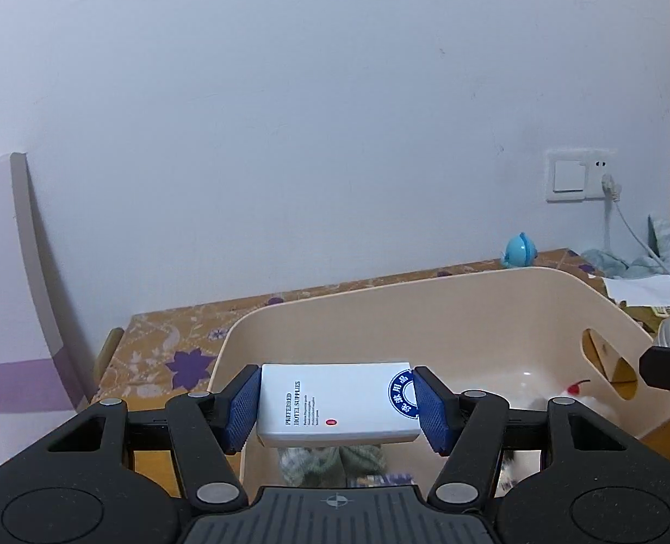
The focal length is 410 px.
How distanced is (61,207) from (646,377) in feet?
2.172

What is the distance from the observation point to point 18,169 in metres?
0.431

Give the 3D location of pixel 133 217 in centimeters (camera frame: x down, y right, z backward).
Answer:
(-7.7, -28.4, -51.9)

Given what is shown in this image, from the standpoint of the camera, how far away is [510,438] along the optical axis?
9.2 cm

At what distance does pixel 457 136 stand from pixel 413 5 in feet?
0.654

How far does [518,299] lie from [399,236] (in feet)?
0.877

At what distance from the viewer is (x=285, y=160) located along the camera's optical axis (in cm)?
52.2

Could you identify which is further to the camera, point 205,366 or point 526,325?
point 205,366

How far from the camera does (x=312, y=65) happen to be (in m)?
0.475

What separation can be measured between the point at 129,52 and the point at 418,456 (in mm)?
568

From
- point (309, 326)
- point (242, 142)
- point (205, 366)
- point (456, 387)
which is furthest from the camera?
point (242, 142)

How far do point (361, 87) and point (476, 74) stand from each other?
0.559 feet

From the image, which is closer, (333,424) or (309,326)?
(333,424)

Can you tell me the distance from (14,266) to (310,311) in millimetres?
441

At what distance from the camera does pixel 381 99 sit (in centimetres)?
50.5

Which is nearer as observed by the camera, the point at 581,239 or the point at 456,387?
the point at 456,387

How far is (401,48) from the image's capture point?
0.478 meters

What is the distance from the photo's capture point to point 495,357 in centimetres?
36.8

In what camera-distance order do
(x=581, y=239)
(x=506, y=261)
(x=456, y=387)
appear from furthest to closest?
(x=581, y=239), (x=506, y=261), (x=456, y=387)

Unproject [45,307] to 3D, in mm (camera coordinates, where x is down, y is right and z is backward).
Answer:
(50, -419, -477)

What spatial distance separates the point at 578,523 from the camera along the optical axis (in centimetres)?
4.6

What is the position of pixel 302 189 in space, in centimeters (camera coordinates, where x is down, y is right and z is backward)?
(-11.2, -4.4, -54.2)

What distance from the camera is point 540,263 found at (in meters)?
0.595
